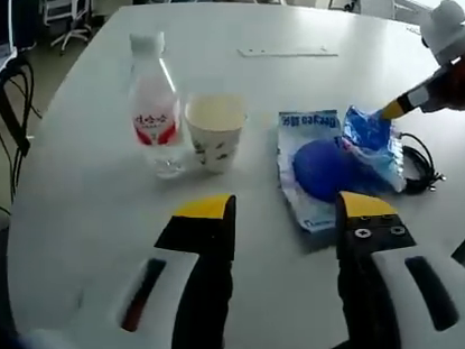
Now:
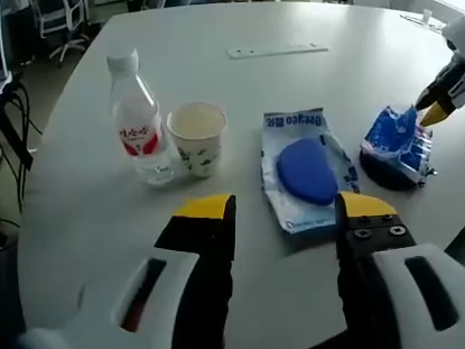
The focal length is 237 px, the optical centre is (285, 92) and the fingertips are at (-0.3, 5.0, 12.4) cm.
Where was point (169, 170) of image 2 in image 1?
[180, 163]
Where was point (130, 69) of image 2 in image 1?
[155, 50]
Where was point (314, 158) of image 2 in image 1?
[329, 159]
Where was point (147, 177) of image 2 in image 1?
[157, 169]
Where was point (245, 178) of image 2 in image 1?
[261, 176]
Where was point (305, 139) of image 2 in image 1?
[320, 140]
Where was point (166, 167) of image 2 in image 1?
[177, 161]
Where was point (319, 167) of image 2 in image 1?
[334, 168]
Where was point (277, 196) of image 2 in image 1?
[294, 195]
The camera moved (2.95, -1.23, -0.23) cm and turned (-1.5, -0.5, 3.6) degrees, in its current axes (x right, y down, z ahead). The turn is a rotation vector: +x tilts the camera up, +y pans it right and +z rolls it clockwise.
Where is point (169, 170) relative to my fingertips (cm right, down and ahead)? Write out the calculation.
Match in image 1: (180, 163)
Lens distortion: too large to triangulate
Depth by eye: about 26.3 cm
Right of the camera: about -14.7 cm
Down from the camera: about 9.9 cm
From the fingertips = (right, down, depth) - fingertips = (-14.7, 9.9, 26.3) - (-0.3, 5.0, 12.4) = (-14.4, 4.9, 13.9) cm
If I closed now, would that point be between the fingertips? no
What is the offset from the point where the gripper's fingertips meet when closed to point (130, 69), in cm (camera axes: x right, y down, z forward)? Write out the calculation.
Match in image 1: (155, 50)
Lens distortion: too large to triangulate
Depth by eye: about 18.2 cm
Right of the camera: about -14.2 cm
Down from the camera: about -2.1 cm
From the fingertips = (right, down, depth) - fingertips = (-14.2, -2.1, 18.2) - (-0.3, 5.0, 12.4) = (-13.9, -7.1, 5.8) cm
If I closed now, would that point be between the fingertips? no
